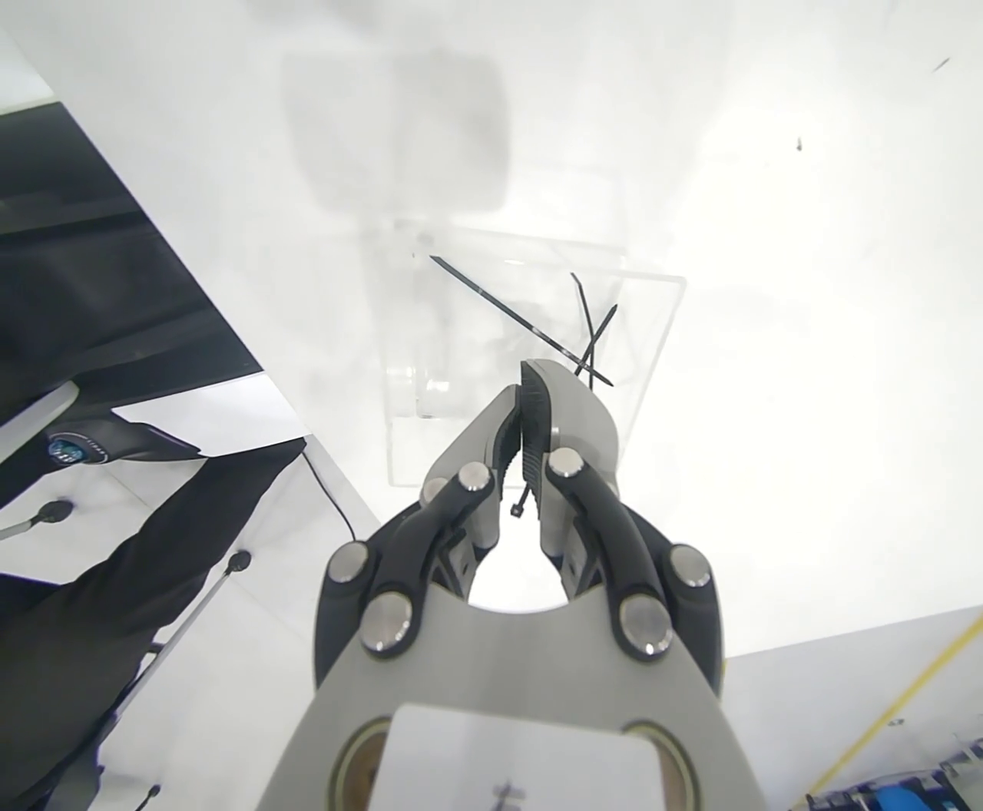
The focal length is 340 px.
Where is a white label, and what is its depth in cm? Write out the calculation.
Location: (441, 759)
Edge pixels: (382, 757), (657, 757)
Size in pixels = 657 - 382 = 275 px
True size ~ 3.6 cm
Depth = focal length * true size / size in pixels = 340 * 3.6 / 275 = 4.5 cm
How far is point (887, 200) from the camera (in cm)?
13.4
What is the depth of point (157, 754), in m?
1.950
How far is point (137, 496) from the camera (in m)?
1.023
